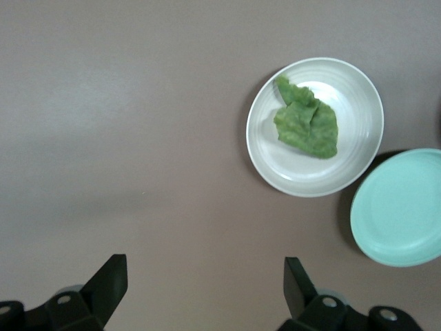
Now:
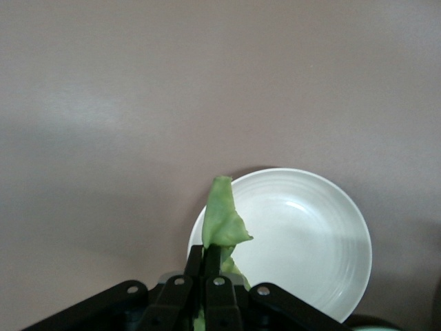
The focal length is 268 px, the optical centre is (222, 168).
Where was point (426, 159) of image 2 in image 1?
[413, 10]
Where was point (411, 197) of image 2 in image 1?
[407, 47]
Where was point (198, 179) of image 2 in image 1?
[238, 94]
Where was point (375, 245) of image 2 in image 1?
[387, 95]
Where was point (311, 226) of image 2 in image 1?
[334, 98]
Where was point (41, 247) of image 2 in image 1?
[144, 186]
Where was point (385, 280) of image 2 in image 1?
[401, 120]
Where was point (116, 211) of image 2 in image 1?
[186, 141]
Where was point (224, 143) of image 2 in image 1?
[249, 58]
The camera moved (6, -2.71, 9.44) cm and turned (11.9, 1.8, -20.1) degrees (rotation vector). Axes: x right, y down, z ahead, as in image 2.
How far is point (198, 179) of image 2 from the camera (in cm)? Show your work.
In image 1: (238, 94)
Lens distortion: small
Corrected for the turn = (238, 94) rotated by (-11.9, -1.8, 20.1) degrees = (243, 159)
Parallax in x = 243 - 198 = 45 px
Pixels from centre = 243 - 222 = 21 px
Depth = (focal length * move right - pixels from centre * move ahead) / parallax = (268 * 6 - 21 * 9.44) / 45 = (1608 - 198.24) / 45 = 1409.76 / 45 = 31.3 cm
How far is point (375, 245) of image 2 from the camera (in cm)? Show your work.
In image 1: (387, 95)
Lens distortion: small
Corrected for the turn = (387, 95) rotated by (-11.9, -1.8, 20.1) degrees = (379, 209)
Parallax in y = 209 - 245 = -36 px
Pixels from centre = 209 - 168 = 41 px
Depth = (focal length * move down - pixels from centre * move ahead) / parallax = (268 * (-2.71) - 41 * 9.44) / (-36) = (-726.28 - 387.04) / (-36) = -1113.32 / (-36) = 30.9 cm
